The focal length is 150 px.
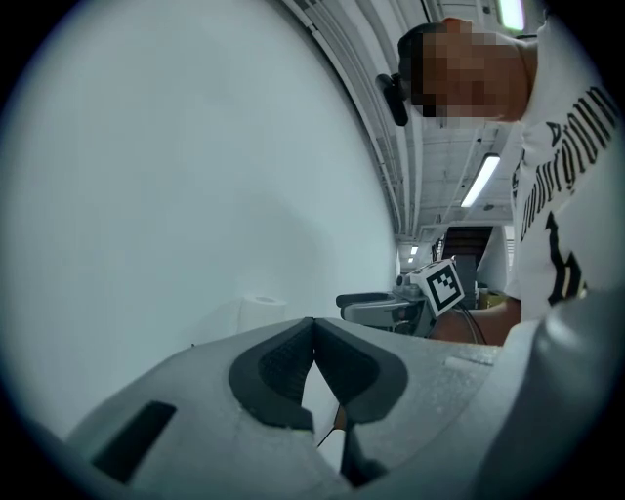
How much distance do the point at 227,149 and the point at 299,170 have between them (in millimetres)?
235

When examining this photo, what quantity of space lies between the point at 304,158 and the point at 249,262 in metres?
0.378

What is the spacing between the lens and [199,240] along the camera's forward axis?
0.211 metres

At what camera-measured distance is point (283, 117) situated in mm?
357

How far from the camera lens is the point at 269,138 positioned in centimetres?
32.2

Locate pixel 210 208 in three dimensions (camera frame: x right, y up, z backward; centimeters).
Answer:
(-18.0, 7.0, -22.4)

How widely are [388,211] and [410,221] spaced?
2.899 feet

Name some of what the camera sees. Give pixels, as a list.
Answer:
- roll (261, 311)

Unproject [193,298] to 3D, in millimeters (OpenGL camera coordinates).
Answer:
(-198, -83, -198)

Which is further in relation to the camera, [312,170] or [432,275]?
[312,170]

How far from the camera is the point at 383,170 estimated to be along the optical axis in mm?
1481

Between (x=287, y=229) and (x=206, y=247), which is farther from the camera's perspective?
(x=287, y=229)

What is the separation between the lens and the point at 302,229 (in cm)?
44.3

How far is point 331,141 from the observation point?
2.031ft

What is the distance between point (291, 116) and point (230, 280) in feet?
1.698

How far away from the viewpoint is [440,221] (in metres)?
2.731

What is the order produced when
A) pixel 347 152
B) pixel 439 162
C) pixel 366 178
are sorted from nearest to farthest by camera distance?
1. pixel 347 152
2. pixel 366 178
3. pixel 439 162

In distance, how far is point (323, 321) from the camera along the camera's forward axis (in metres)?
0.102
